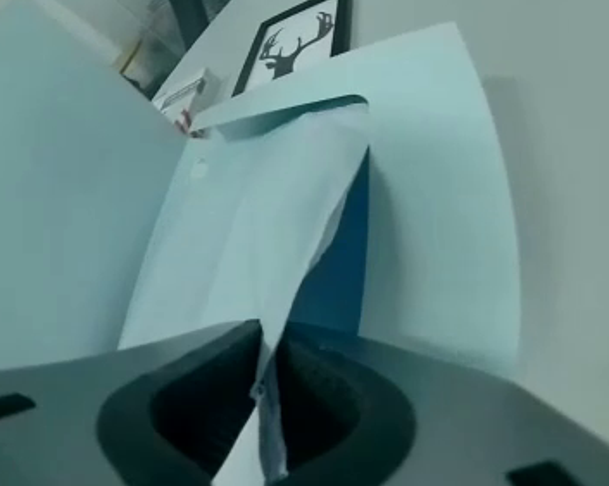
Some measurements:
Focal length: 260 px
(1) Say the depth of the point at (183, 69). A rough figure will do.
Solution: It's 18 inches away.
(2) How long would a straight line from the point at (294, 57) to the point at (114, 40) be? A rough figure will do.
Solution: Straight line: 102 inches.
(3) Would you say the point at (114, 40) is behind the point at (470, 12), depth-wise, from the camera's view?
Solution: Yes.
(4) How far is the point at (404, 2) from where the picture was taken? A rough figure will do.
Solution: 8 inches.
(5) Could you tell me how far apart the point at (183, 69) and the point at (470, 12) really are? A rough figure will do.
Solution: It's about 22 inches.
